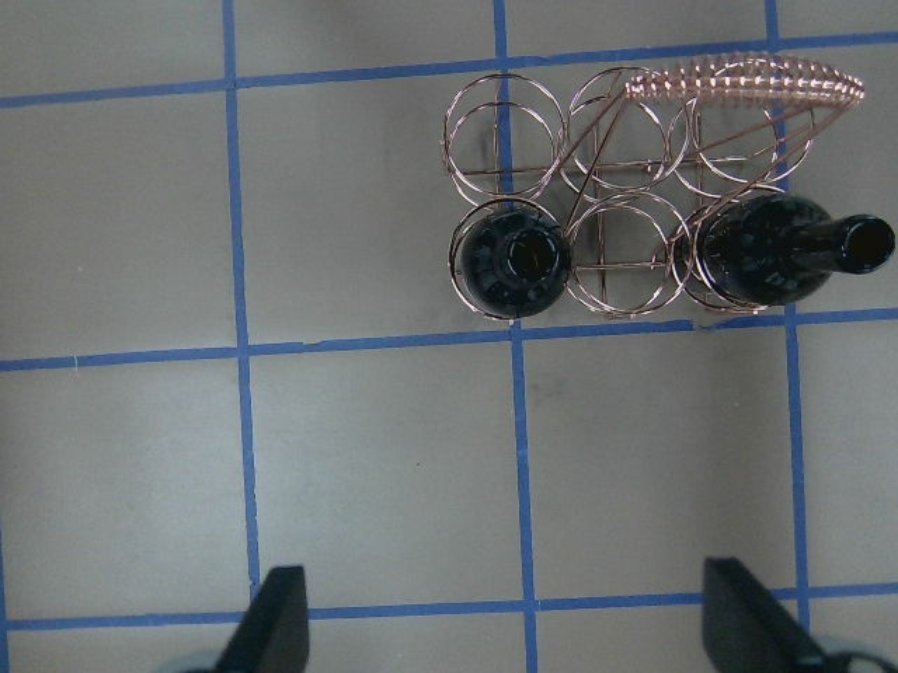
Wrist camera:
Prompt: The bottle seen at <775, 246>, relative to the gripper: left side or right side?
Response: Right.

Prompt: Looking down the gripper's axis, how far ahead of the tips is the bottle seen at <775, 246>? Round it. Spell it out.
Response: Twenty-four centimetres.

